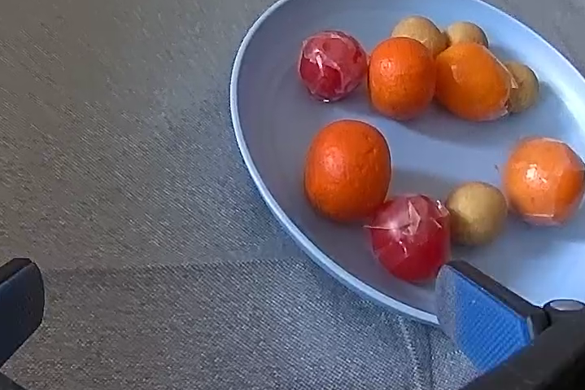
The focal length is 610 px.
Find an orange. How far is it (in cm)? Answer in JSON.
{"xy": [348, 159], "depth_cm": 21.8}
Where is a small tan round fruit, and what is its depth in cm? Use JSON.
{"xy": [474, 207], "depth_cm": 22.7}
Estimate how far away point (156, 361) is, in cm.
19.0
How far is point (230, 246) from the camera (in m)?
0.223
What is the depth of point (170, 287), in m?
0.209
